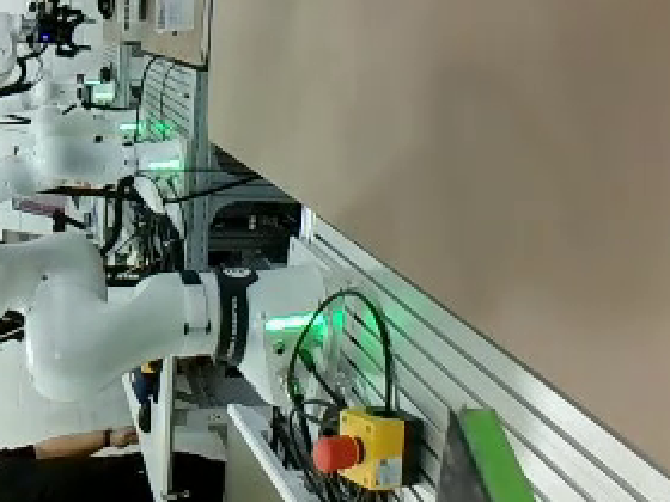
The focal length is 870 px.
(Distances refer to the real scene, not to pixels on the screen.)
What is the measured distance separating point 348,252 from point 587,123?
0.684 m

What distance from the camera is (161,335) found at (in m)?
1.065

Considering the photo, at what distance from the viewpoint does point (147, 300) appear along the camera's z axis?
1058 millimetres

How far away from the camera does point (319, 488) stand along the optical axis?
1.095m

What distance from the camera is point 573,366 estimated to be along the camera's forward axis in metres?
0.425

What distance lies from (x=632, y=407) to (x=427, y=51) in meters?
0.299

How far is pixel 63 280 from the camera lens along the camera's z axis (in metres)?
0.999

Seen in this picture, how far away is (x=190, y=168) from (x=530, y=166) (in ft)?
5.595

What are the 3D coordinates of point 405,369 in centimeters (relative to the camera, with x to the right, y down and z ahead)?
(7.9, 12.8, 93.8)

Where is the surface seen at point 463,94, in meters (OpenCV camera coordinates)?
(0.082, -0.096, 0.534)

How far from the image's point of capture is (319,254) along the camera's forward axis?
1.167 metres

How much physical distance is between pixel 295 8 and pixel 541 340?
1.691ft

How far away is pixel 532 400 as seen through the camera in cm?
70.3

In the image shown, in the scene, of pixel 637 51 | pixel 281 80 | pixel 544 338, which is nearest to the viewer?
pixel 637 51

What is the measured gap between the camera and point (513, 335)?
479 mm

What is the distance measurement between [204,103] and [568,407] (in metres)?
1.618

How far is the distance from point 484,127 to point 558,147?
80mm

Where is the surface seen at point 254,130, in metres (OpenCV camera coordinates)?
(-0.092, -0.141, 1.006)

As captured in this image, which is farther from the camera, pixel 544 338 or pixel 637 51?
pixel 544 338

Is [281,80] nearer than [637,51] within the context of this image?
No

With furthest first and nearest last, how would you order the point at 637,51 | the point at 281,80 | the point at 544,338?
1. the point at 281,80
2. the point at 544,338
3. the point at 637,51

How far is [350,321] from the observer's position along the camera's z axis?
106.6 centimetres
